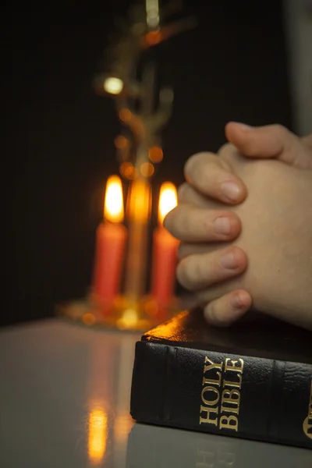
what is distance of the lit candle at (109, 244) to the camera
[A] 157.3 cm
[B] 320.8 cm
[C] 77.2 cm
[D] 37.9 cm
C
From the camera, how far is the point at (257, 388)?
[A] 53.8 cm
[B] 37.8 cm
B
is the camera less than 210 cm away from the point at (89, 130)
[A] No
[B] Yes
B
